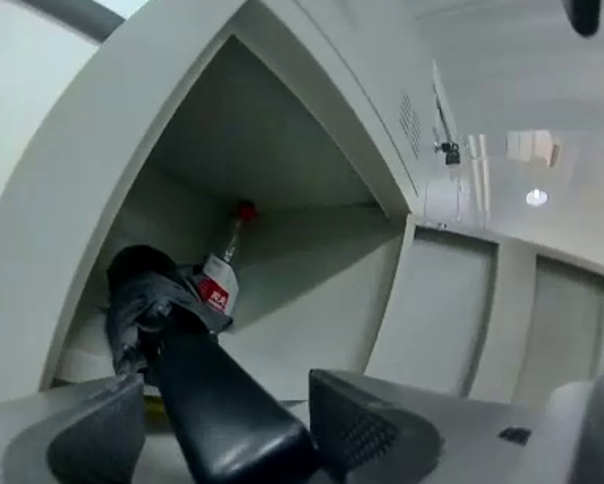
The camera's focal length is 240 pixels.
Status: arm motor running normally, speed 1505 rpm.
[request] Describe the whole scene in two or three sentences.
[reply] A gripper's jaws are in front of an open, pale compartment. Inside are a bundle of dark grey fabric with a black handle and a bottle with a red cap and a red and white label. More pale compartments are to the right, and a bright ceiling light or reflection can be seen beyond them.
[request] What depth does the camera see point (83, 87) at in centimetres?
[reply] 4.5 centimeters
[request] I want to know how far the red-labelled bottle seen at (222, 276) is from the camera. Answer in centimetres.
[reply] 36.6 centimeters
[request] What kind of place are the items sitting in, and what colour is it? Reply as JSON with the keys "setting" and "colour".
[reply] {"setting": "open compartment", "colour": "off-white"}
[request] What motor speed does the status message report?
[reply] The reported motor speed is 1505 rpm.
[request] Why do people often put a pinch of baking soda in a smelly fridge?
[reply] To absorb odours
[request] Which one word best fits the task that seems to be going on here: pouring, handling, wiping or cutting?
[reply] Handling
[request] distance from camera to point (214, 165) in centimetres?
[reply] 32.4 centimeters
